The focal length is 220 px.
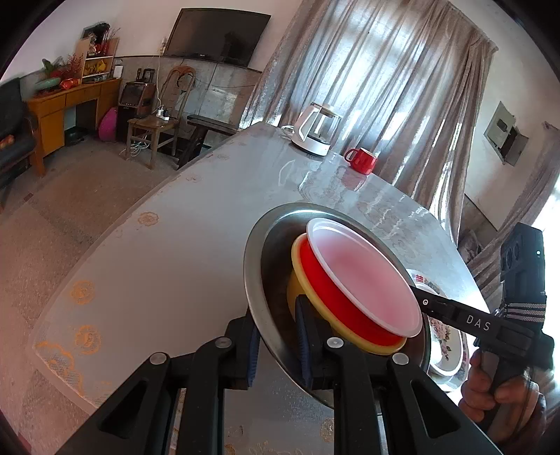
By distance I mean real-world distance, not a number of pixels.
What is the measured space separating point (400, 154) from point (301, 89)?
1.038m

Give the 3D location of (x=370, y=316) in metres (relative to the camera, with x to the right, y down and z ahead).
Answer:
(0.047, 0.037, 0.098)

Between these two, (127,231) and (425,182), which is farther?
(425,182)

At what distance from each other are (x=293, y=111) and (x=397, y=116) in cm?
93.3

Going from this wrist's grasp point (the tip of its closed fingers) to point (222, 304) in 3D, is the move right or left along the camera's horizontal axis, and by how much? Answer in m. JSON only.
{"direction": "left", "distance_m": 0.052}

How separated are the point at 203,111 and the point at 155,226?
210.8 centimetres

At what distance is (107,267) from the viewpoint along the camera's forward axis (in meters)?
0.159

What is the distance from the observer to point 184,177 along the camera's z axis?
1.017 ft

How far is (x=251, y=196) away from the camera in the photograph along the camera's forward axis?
1.106 ft

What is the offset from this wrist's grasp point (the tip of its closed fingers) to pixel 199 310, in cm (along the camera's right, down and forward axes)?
(-7.0, 2.4, 4.4)

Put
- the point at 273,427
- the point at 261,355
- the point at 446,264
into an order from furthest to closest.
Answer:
the point at 446,264, the point at 261,355, the point at 273,427

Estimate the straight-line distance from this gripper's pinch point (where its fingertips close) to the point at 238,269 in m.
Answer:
0.105

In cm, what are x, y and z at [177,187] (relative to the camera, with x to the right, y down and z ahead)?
(-14.9, -8.3, 28.5)

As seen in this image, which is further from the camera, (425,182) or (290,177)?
(425,182)

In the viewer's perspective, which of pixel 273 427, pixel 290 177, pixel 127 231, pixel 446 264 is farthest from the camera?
pixel 446 264

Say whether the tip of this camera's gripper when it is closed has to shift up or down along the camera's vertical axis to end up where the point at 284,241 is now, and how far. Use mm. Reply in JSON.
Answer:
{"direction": "up", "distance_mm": 37}

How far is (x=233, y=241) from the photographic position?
0.826 feet

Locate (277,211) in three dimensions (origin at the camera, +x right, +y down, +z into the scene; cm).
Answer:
(-0.1, -2.4, 15.6)

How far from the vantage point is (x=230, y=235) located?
0.844ft

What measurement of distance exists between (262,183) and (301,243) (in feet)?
0.903

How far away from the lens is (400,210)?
25.23 inches

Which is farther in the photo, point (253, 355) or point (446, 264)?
point (446, 264)

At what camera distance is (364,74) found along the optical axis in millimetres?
1264

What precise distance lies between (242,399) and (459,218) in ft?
7.747

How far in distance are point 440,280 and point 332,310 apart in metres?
0.484

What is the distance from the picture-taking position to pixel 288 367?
84 millimetres

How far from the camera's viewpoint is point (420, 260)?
0.434 metres
